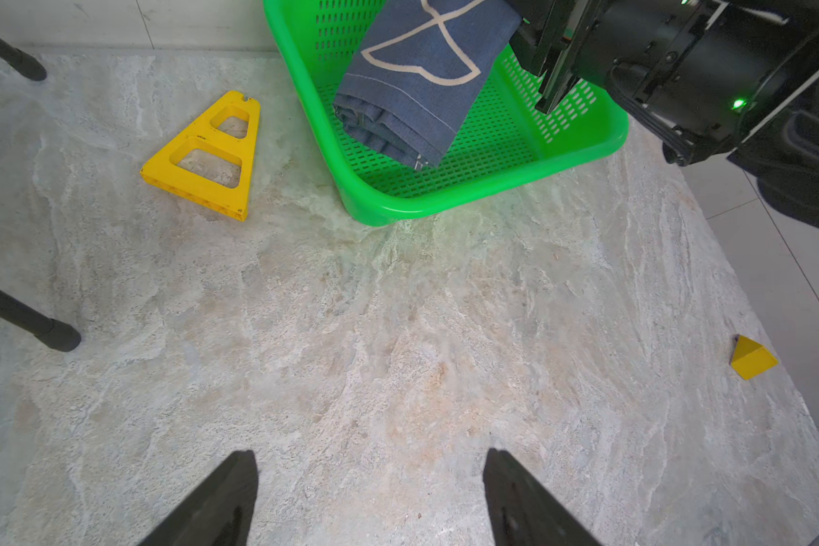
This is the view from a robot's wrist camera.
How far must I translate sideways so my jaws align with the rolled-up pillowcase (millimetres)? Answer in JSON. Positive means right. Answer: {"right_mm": 33}
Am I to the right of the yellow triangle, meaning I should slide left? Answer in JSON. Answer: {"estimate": true}
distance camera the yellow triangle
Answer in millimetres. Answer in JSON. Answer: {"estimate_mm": 310}
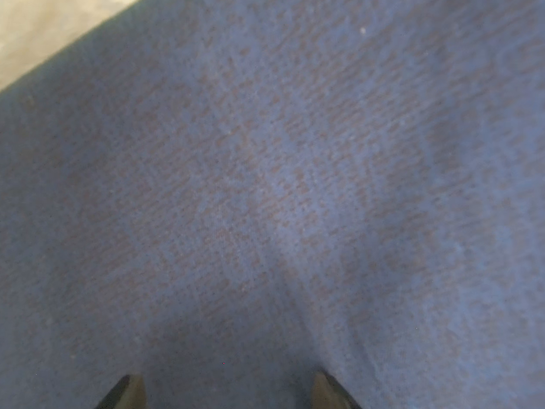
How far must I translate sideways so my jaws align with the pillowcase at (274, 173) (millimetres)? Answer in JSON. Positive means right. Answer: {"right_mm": 12}
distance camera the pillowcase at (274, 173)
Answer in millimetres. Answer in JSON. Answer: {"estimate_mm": 88}
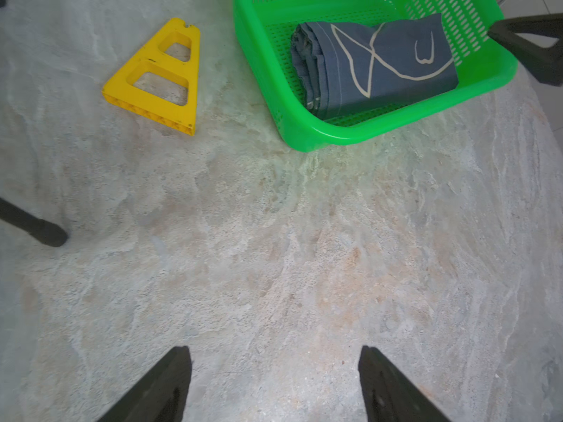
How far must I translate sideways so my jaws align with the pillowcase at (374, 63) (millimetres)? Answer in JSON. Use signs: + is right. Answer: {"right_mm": 121}
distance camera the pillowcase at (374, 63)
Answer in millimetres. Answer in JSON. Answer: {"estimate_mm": 298}
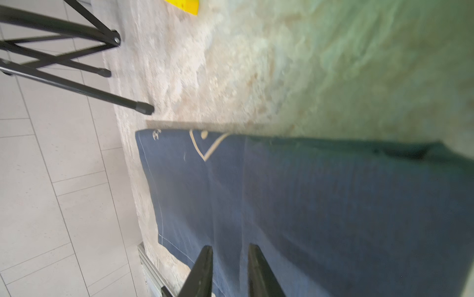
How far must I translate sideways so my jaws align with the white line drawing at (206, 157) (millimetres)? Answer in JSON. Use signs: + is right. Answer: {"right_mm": -30}
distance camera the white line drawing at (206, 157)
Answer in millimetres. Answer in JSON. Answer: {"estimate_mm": 190}
